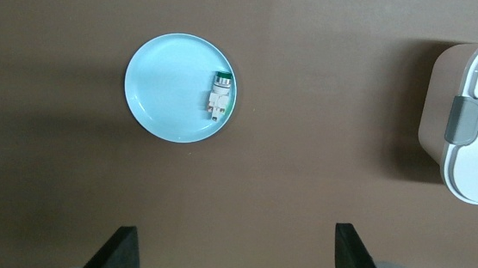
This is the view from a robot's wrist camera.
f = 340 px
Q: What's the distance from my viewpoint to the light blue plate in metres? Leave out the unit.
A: 0.559
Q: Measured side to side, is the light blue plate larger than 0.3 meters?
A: no
